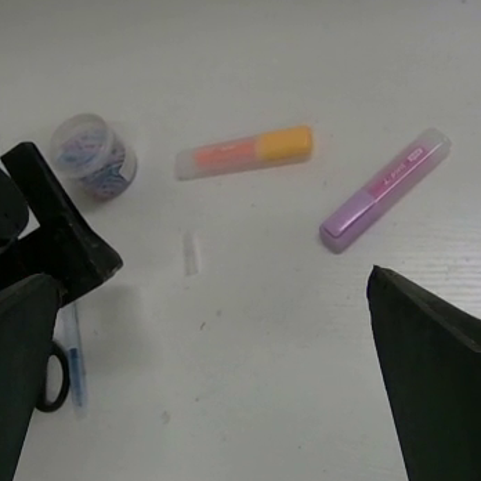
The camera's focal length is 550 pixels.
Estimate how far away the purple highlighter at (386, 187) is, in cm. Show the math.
Physical size ≈ 12.1 cm
Edge pixels: (325, 243), (445, 135)
Apparent size = √((445 − 325)² + (243 − 135)²) = 161 px
Depth = focal length × physical size ÷ apparent size = 550 × 12.1 ÷ 161 = 41.3 cm
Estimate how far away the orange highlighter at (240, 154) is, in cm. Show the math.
Physical size ≈ 12.0 cm
Edge pixels: (176, 167), (312, 141)
Apparent size = √((312 − 176)² + (167 − 141)²) = 138 px
Depth = focal length × physical size ÷ apparent size = 550 × 12.0 ÷ 138 = 47.8 cm
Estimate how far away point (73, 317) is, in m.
0.45
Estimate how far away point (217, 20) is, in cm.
54.4
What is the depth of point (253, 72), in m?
0.50
